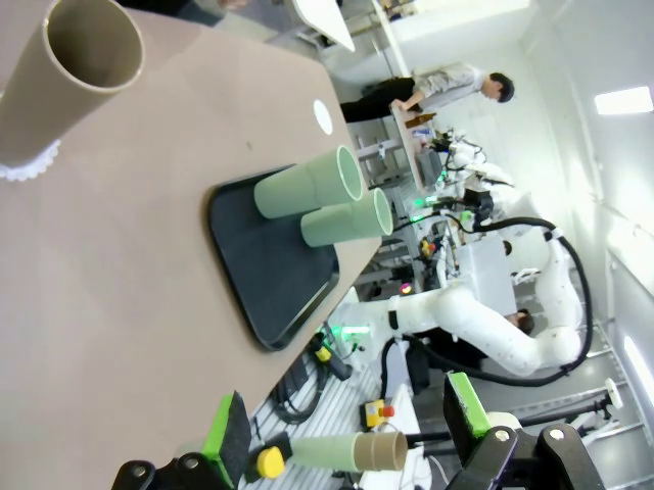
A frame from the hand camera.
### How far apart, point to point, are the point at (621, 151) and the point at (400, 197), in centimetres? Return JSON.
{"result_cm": 222.1}

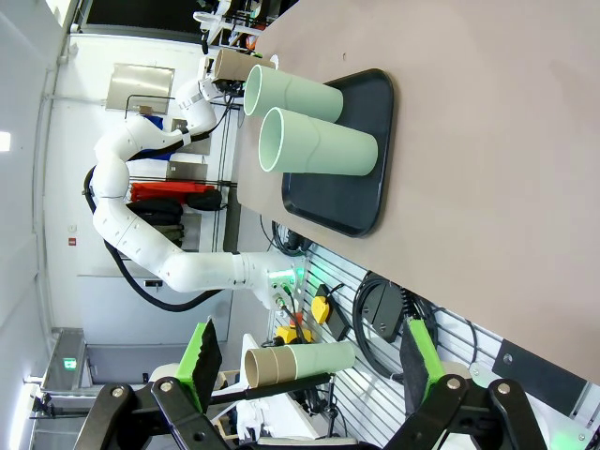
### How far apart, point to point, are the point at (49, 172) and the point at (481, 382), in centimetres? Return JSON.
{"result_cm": 458.3}

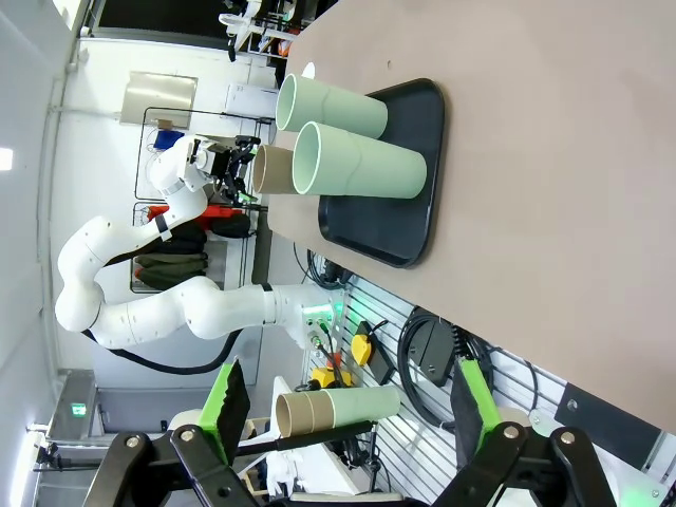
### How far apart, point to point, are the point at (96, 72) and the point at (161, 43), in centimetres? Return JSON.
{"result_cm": 79.8}

